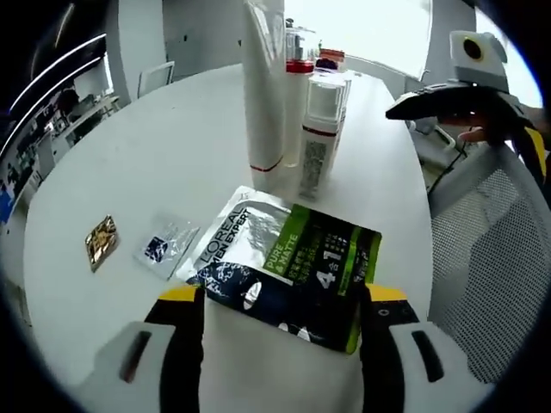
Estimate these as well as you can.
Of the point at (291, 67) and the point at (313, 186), the point at (291, 67) is higher.
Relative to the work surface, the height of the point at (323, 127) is 3 inches.
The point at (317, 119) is 4 inches above the work surface.
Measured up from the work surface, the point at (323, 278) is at 0 inches.
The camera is 6 inches above the work surface.
